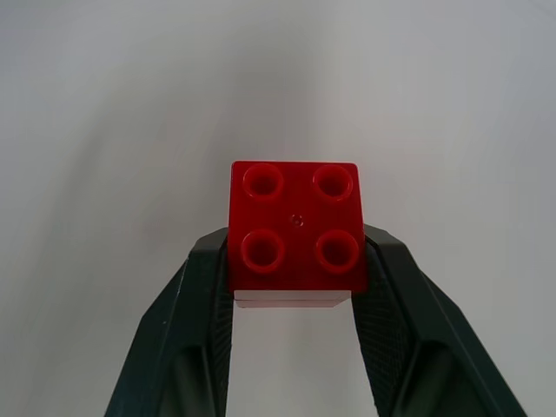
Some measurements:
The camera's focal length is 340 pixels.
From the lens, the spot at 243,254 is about 0.075 metres away.
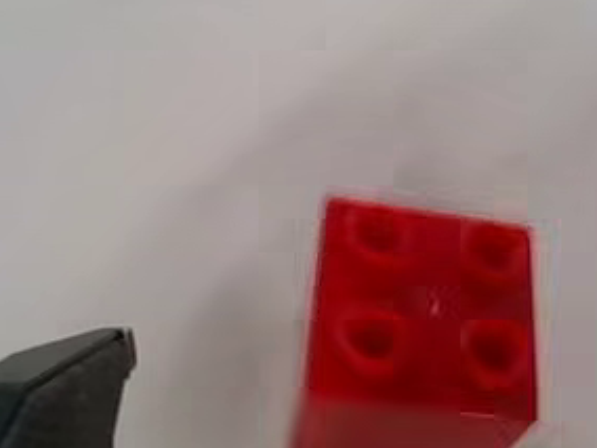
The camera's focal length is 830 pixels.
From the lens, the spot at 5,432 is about 0.070 metres away.
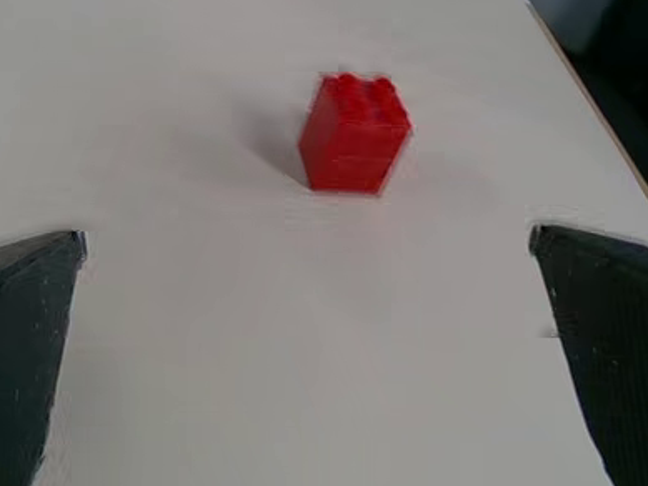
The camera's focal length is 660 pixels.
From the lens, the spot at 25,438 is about 0.078 metres away.
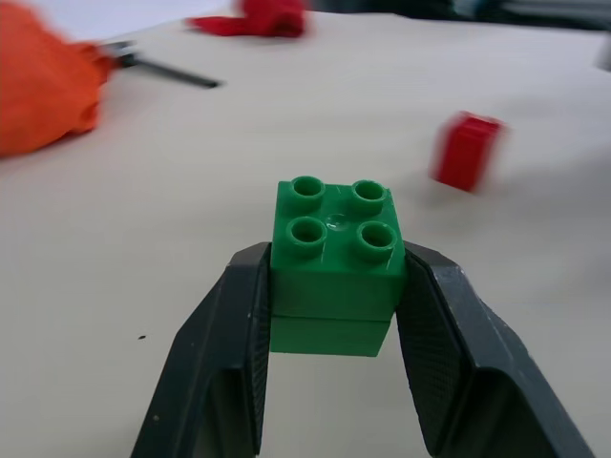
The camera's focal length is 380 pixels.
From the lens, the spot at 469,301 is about 0.068 metres away.
